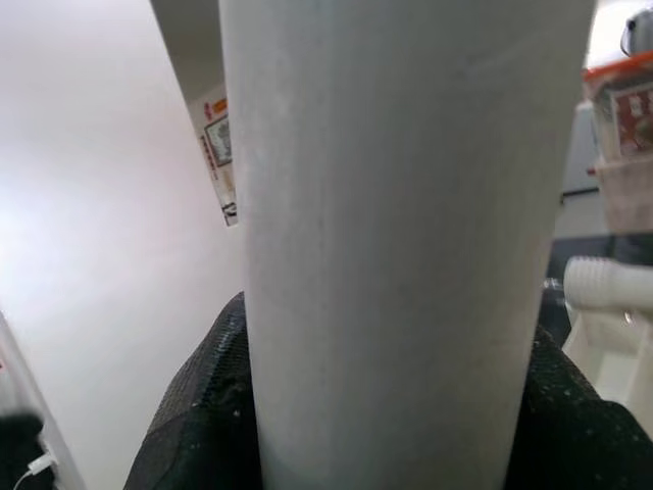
* **farther from viewpoint the spot at pixel (x=238, y=369) vs the spot at pixel (x=631, y=326):** The spot at pixel (x=631, y=326).
* **camera depth of the spot at pixel (x=481, y=235):** 2.0 inches.
* **lens-to-spot at pixel (x=507, y=431) distance:** 2.3 inches.
* **the spot at pixel (x=256, y=364) camera range:** 2.3 inches.
